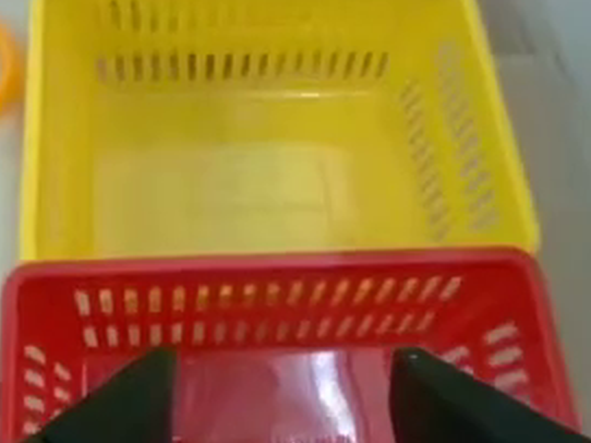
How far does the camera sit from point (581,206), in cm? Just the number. 30.1
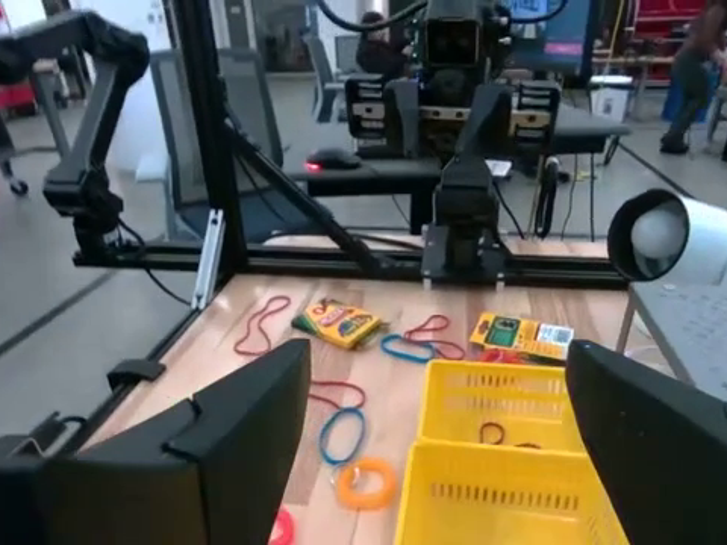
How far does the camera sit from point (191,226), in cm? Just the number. 189.6
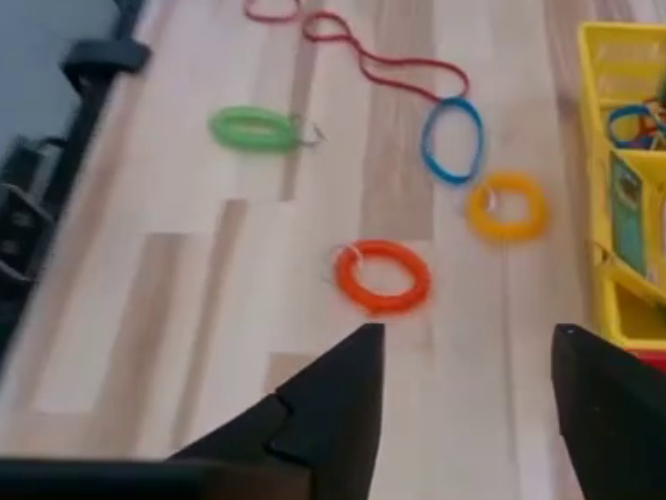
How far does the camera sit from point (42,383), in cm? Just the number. 32.6
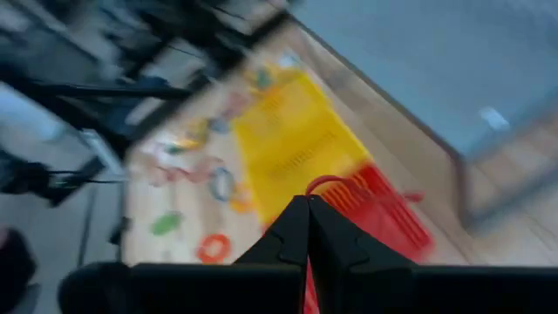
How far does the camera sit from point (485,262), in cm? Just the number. 26.6
